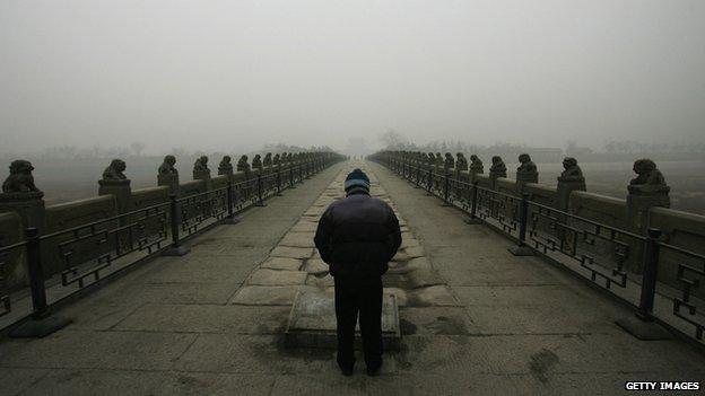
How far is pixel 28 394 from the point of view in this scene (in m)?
2.95

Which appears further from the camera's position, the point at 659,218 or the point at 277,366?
the point at 659,218

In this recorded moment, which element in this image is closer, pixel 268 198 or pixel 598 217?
pixel 598 217

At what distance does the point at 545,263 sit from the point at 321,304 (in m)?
4.05

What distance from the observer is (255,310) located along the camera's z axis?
4504 mm

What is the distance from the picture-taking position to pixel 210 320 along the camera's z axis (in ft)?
13.9

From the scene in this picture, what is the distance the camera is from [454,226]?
9430 mm

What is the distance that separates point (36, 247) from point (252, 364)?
2.71 meters

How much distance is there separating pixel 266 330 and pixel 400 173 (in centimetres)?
2365

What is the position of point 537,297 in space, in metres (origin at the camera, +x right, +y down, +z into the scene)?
(2.30, 1.24, 4.84)

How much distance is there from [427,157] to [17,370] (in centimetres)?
1952

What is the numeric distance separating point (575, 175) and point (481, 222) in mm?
2692

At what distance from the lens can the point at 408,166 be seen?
73.5 feet

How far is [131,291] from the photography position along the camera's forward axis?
5.12 meters

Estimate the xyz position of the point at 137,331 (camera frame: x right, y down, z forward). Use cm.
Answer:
(-221, 137, 399)

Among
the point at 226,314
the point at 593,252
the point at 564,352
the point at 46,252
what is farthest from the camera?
the point at 593,252

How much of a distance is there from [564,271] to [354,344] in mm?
3851

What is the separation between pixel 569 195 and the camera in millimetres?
7184

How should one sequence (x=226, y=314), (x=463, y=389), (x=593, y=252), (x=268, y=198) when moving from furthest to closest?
(x=268, y=198) → (x=593, y=252) → (x=226, y=314) → (x=463, y=389)

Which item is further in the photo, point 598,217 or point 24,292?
point 598,217

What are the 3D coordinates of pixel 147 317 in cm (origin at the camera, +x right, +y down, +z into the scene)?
(-228, 133, 432)

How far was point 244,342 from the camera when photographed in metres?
3.75

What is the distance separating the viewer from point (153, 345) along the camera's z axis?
145 inches
